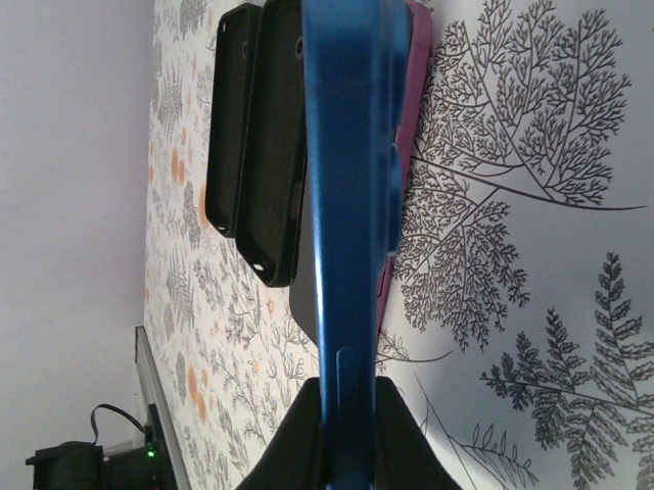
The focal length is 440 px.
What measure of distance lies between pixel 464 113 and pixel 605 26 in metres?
0.045

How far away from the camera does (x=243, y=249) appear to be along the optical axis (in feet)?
0.937

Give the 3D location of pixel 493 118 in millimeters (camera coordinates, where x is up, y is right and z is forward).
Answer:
(37, 49, 127)

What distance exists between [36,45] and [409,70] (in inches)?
27.53

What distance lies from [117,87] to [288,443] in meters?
0.764

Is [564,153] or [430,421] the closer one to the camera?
[564,153]

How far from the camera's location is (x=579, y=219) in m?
0.105

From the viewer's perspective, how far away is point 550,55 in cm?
11.1

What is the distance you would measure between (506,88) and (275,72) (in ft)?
0.529

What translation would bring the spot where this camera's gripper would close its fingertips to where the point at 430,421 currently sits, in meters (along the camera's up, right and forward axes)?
(-0.027, 0.030, 0.057)

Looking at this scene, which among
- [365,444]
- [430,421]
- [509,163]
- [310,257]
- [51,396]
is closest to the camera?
[365,444]

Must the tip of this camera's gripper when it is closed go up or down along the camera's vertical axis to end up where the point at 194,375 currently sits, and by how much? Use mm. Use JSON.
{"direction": "down", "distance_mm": 103}

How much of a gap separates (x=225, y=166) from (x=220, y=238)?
6.9cm

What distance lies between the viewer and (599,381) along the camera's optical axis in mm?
101

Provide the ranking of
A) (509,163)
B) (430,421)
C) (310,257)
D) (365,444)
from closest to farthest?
(365,444) → (509,163) → (430,421) → (310,257)

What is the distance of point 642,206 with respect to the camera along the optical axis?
0.092 metres

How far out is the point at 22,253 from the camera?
72.3 centimetres

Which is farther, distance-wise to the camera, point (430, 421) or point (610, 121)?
point (430, 421)

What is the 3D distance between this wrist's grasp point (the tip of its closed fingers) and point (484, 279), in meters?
0.060

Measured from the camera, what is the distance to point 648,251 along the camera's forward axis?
0.091m

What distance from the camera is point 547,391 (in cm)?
11.3

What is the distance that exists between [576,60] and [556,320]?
2.56 inches

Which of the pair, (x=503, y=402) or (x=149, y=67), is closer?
(x=503, y=402)

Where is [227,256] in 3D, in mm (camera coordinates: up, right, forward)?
(-9, -79, 353)

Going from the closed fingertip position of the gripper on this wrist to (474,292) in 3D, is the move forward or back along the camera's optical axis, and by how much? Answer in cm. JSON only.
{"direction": "forward", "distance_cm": 3.9}

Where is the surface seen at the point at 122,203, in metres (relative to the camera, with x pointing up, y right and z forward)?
(0.070, -0.349, 0.764)

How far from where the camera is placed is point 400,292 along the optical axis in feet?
0.544
